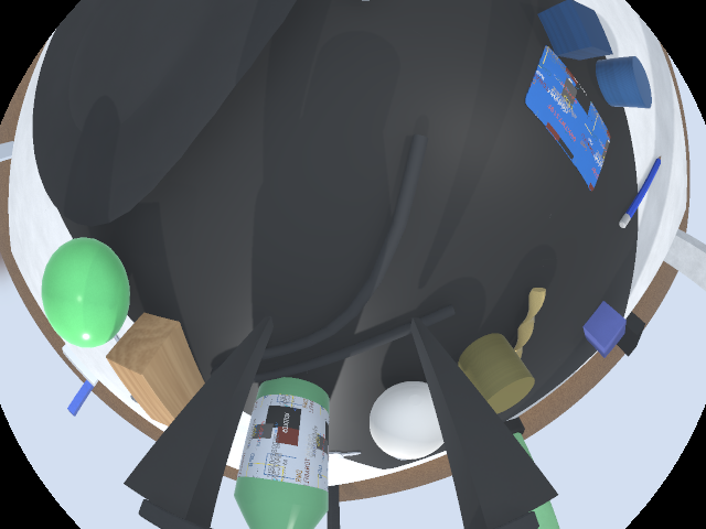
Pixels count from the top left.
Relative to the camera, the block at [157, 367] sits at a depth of 95 mm.
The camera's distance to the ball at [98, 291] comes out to 69 mm.
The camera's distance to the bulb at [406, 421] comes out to 111 mm.
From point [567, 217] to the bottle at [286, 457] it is 220 mm.
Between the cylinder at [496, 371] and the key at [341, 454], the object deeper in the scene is the key.
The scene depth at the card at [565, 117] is 77 mm.
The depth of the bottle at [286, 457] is 94 mm.
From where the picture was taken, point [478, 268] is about 117 mm away.
